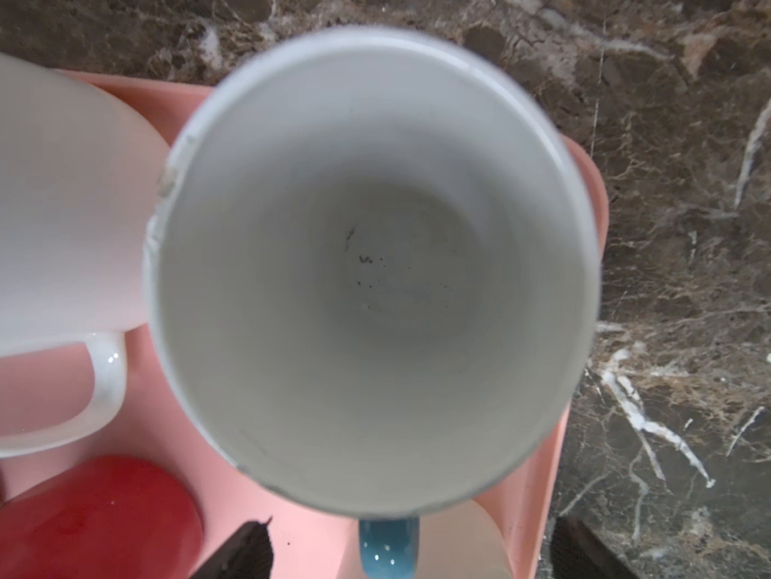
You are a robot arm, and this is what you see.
From the tips of the fingers, how far forward along the approach axis is the white mug at column 25, row 161? (Unit: mm)
=> 44 mm
As seen by the hand camera, should the hand move up or down to line up on the white mug at column 25, row 161?
=> up
Where does the white mug at column 25, row 161 sit laterally compared with the fingertips? (Unit: mm)
=> 100 mm left
